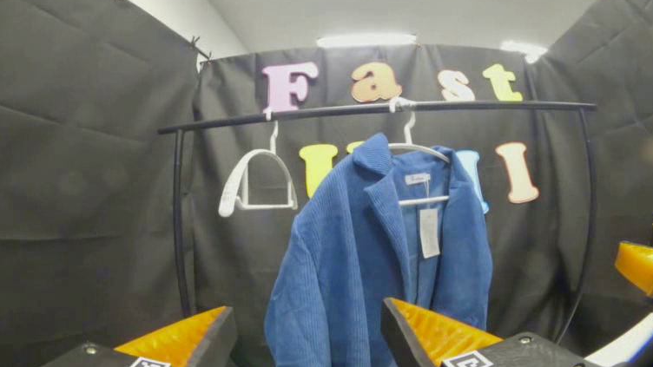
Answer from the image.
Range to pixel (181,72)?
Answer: 132.1 centimeters
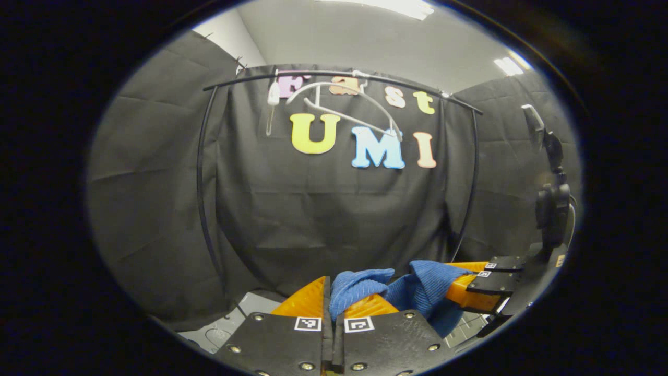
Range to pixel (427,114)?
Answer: 102.4 centimeters
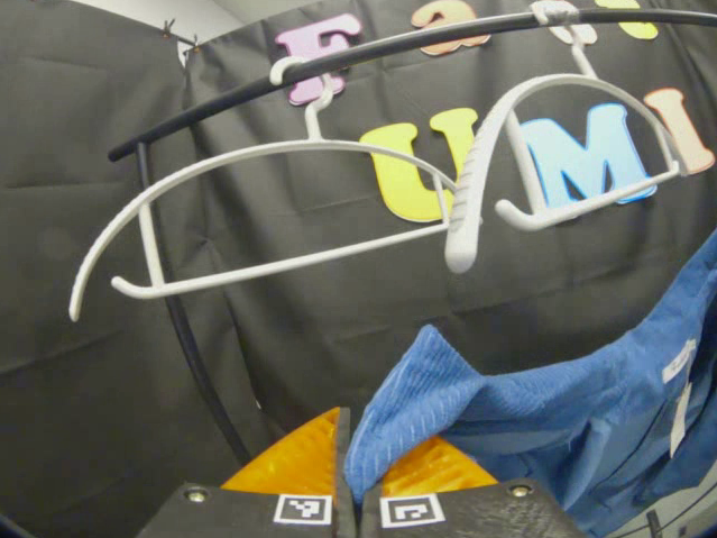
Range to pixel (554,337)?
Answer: 90.1 centimeters
